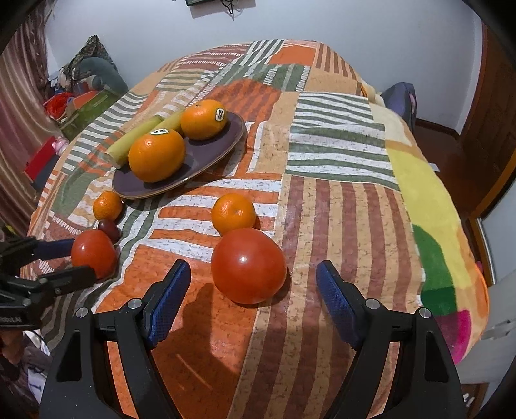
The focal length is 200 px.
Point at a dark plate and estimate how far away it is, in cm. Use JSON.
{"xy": [203, 154], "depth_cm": 22.9}
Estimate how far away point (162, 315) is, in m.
0.07
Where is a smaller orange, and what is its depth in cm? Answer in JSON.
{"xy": [233, 211], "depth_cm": 14.6}
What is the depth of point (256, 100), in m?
0.30
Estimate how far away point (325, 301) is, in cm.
9.5
